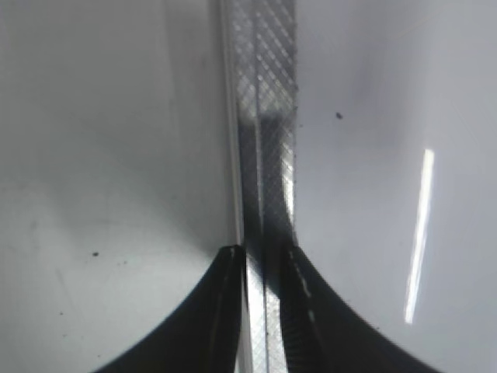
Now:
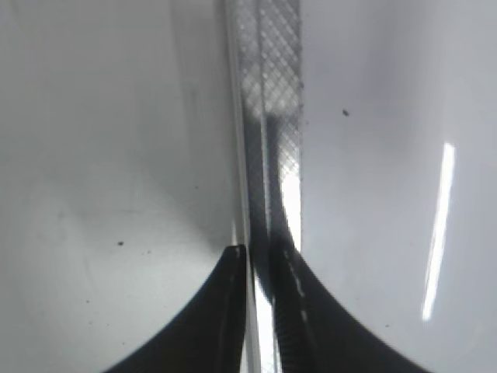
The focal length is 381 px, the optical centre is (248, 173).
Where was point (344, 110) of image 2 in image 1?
[338, 113]
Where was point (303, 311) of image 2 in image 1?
on the gripper
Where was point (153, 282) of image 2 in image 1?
[132, 293]
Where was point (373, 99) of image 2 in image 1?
[367, 103]
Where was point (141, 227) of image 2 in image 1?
[120, 234]
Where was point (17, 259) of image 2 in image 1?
out of view
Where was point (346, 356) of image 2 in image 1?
on the gripper
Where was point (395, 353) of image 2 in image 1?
on the gripper
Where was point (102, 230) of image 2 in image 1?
[78, 237]
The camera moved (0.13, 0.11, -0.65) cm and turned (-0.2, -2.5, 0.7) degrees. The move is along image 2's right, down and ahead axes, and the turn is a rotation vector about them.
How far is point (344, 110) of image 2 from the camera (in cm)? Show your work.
Same point in image 1: (338, 113)
Lens distortion: small
With the camera's turn undone = (338, 113) rotated by (0.2, 2.5, -0.7) degrees = (355, 110)
Shift in x = 355 - 344 = 11 px
Pixels from centre = 355 - 248 = 107 px
Depth = (focal length × move right - pixels from centre × move ahead) / shift = (381 × 0.13 - 107 × (-0.65)) / 11 = (49.53 - (-69.55)) / 11 = 119.08 / 11 = 10.8 cm
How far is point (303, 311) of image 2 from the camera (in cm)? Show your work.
Same point in image 1: it moves with the camera, so can't triangulate
Depth by eye ≈ 8.1 cm
